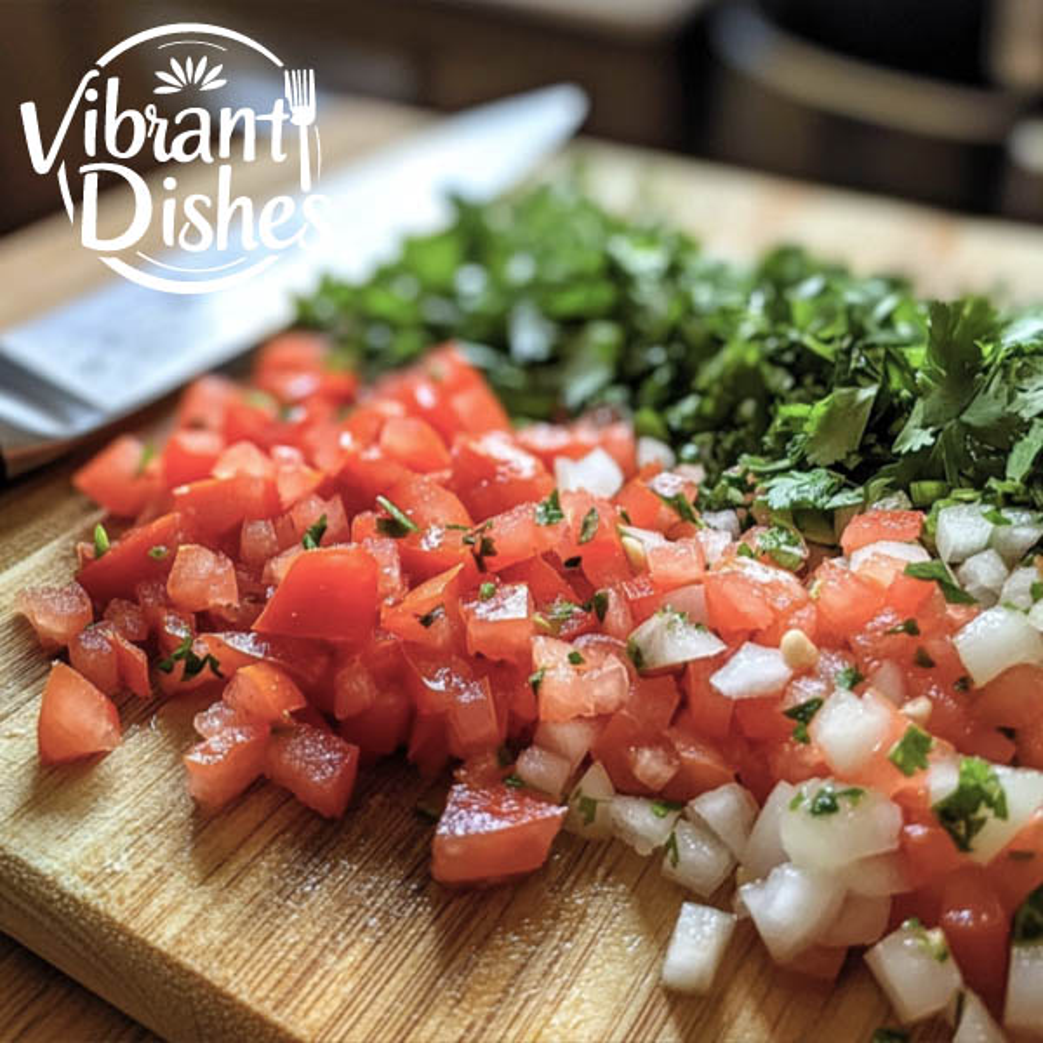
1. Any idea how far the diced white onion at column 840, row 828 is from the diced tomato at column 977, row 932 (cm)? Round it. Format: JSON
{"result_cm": 2}
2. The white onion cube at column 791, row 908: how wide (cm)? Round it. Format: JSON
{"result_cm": 1}
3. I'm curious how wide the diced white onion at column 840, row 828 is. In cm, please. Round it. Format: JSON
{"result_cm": 1}
